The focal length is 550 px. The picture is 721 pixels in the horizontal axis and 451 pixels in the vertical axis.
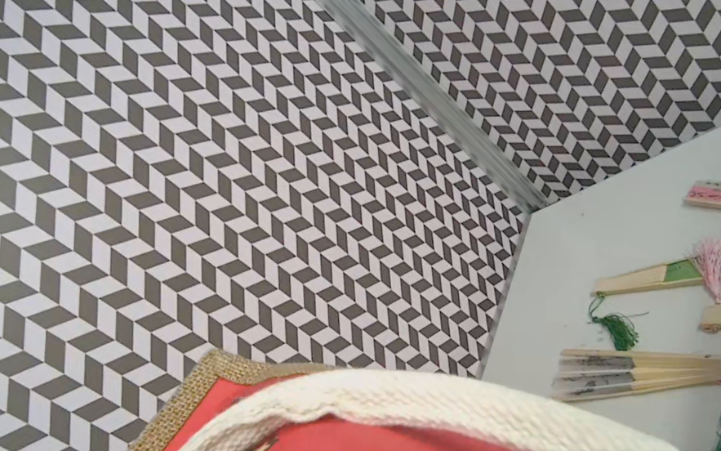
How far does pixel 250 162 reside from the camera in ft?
2.27

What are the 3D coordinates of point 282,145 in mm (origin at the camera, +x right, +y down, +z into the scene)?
(-96, -92, 722)

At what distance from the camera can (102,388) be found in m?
0.54

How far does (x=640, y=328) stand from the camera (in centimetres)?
58.3

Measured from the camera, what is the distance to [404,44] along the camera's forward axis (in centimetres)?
84.6

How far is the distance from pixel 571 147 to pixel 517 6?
0.23 meters

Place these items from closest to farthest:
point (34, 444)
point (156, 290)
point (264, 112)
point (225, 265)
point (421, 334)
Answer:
point (34, 444), point (156, 290), point (225, 265), point (264, 112), point (421, 334)

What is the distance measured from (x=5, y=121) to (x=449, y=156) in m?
0.59

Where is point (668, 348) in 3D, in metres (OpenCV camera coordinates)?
(0.313, 0.118, 0.539)

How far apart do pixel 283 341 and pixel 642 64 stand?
0.56 meters

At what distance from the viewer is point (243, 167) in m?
0.68

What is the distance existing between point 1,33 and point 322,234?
1.301 ft

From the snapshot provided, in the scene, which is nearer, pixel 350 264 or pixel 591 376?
pixel 591 376

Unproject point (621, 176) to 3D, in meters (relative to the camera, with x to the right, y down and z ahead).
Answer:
(0.381, -0.064, 0.788)

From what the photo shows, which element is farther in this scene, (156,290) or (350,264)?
(350,264)

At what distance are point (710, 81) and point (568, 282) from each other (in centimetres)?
29.2

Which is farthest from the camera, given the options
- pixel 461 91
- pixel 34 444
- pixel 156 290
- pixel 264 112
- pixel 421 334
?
pixel 461 91

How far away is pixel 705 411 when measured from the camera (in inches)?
18.42

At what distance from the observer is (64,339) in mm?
531

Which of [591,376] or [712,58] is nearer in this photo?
[591,376]

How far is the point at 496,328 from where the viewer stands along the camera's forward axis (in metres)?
0.80

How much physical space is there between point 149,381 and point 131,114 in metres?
0.27

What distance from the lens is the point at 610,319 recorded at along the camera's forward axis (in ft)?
2.06
